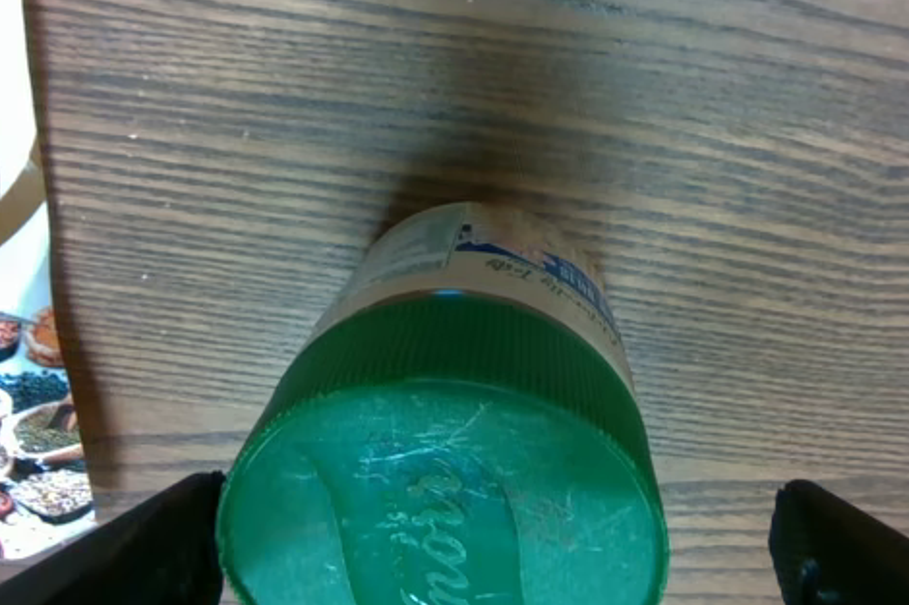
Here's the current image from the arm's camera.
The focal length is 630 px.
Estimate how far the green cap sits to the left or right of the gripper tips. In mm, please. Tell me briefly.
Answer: Probably 8 millimetres left.
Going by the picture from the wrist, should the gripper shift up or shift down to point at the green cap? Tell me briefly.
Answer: Camera frame says up.
